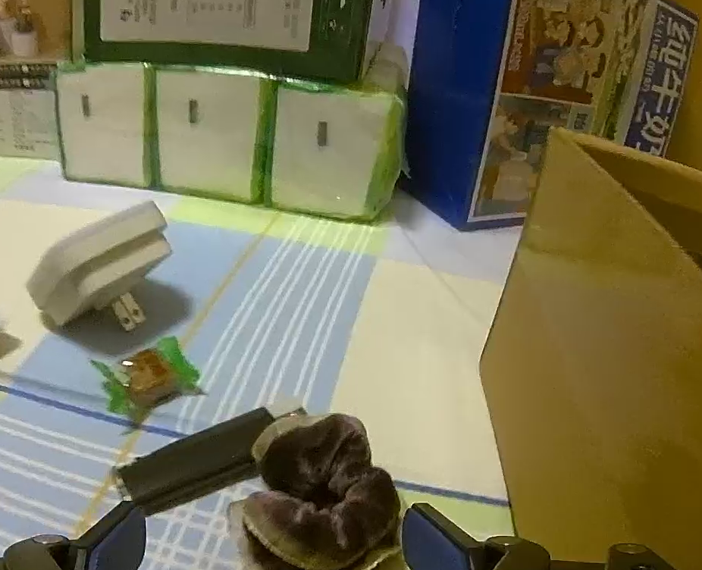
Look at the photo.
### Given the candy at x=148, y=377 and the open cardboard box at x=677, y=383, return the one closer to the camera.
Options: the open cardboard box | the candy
the open cardboard box

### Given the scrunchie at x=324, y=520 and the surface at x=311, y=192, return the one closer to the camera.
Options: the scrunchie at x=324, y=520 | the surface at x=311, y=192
the scrunchie at x=324, y=520

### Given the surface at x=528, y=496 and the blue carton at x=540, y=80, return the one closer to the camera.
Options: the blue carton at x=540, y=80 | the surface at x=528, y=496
the surface at x=528, y=496

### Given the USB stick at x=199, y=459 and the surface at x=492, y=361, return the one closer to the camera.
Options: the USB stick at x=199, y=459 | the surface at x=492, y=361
the USB stick at x=199, y=459

